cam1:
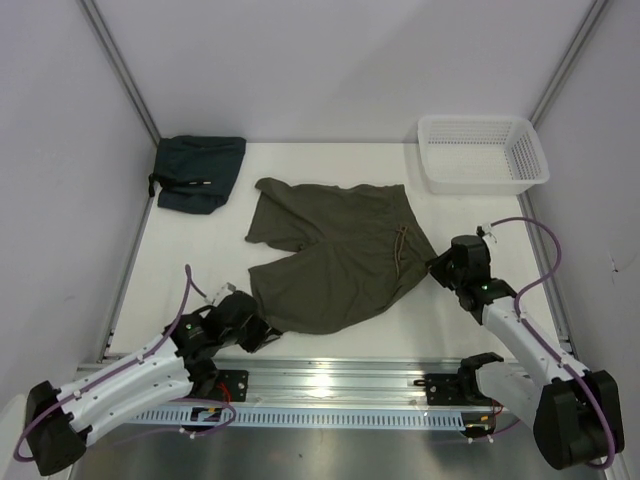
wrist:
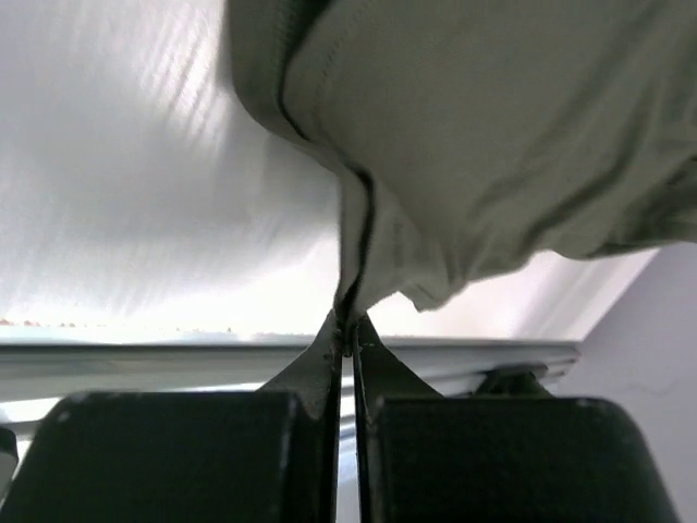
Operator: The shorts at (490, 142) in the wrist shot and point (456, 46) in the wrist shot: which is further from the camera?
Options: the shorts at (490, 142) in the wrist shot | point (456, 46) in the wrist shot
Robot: the shorts at (490, 142) in the wrist shot
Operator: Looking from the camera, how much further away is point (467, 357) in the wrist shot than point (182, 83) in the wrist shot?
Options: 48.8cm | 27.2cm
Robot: 27.2cm
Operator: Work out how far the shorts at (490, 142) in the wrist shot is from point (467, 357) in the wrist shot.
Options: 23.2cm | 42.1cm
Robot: 23.2cm
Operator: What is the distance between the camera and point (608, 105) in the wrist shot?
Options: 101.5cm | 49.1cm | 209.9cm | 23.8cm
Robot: 23.8cm
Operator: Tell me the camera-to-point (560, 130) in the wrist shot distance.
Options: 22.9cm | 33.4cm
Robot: 22.9cm
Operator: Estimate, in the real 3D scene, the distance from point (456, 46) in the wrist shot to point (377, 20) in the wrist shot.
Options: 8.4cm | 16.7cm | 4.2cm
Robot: 4.2cm
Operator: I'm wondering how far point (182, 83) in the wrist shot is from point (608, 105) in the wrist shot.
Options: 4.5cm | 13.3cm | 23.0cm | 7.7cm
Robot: 23.0cm
